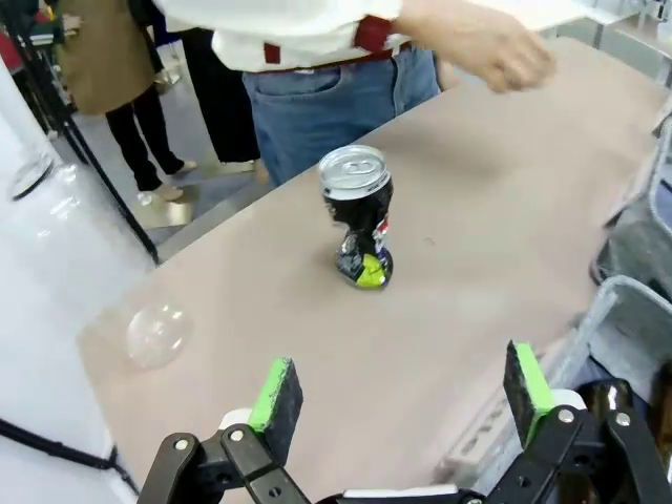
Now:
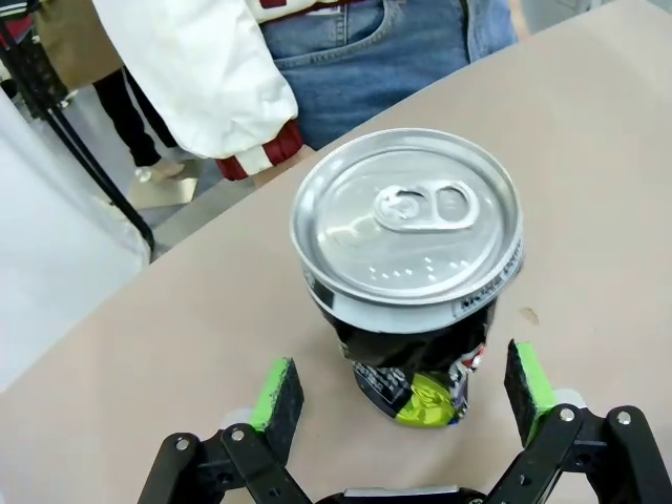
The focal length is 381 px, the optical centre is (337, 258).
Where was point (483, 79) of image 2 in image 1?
[417, 118]
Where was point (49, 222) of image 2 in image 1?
[73, 231]
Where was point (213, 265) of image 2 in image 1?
[256, 224]
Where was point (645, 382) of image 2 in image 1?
[505, 277]
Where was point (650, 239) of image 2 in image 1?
[516, 205]
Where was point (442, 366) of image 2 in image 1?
[368, 228]
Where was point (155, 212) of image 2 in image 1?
[157, 232]
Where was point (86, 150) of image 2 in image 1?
[103, 172]
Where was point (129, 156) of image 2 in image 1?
[133, 181]
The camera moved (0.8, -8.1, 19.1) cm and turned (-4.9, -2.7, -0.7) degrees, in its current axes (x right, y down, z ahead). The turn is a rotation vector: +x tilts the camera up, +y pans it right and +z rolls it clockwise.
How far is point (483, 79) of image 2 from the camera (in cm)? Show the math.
In image 1: (417, 118)
Lens distortion: too large to triangulate
Depth ≈ 31.2 cm
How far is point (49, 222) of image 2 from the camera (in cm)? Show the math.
In image 1: (73, 231)
Lens distortion: too large to triangulate
Depth ≈ 82.7 cm
